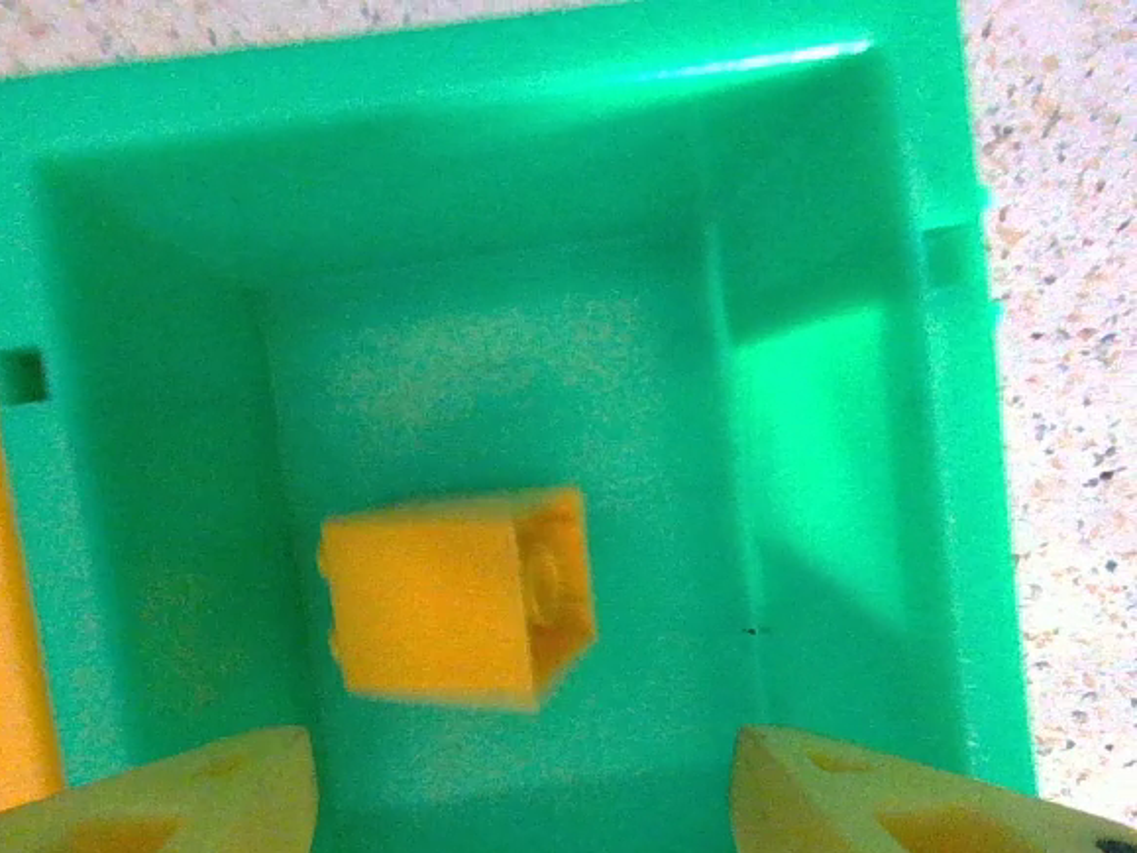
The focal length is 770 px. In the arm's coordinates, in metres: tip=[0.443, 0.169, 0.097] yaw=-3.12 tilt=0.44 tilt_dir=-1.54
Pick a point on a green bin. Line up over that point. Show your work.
Green bin: pixel (764, 59)
Spot straight below the gripper: (522, 707)
Offset right in the image: about 0.030 m
Offset up in the image: about 0.083 m
Image right, in the arm's axes = (cos(yaw), sin(yaw)) = (cos(-3.12), sin(-3.12)) = (-1.000, -0.022)
Image up, in the arm's axes = (-sin(yaw), cos(yaw)) = (0.022, -1.000)
Move = offset right * image right + offset up * image up = 0.030 * (-1.000, -0.022) + 0.083 * (0.022, -1.000) = (-0.028, -0.084) m
New position = tip + move = (0.443, 0.169) + (-0.028, -0.084) = (0.415, 0.085) m
Length of the move = sqrt((-0.028)^2 + (-0.084)^2) = 0.089 m
Lined up before the move (within 0.02 m)? 0.089 >= 0.02, so no
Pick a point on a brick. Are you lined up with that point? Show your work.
Brick: pixel (452, 600)
Spot straight below the gripper: (522, 707)
Offset right in the image: about -0.011 m
Offset up in the image: about 0.016 m
Image right, in the arm's axes = (cos(yaw), sin(yaw)) = (cos(-3.12), sin(-3.12)) = (-1.000, -0.022)
Image up, in the arm's axes = (-sin(yaw), cos(yaw)) = (0.022, -1.000)
Move = offset right * image right + offset up * image up = -0.011 * (-1.000, -0.022) + 0.016 * (0.022, -1.000) = (0.011, -0.016) m
New position = tip + move = (0.443, 0.169) + (0.011, -0.016) = (0.454, 0.153) m
Length of the move = sqrt(0.011^2 + (-0.016)^2) = 0.019 m
Lined up (within 0.02 m)? 0.019 < 0.02, so yes
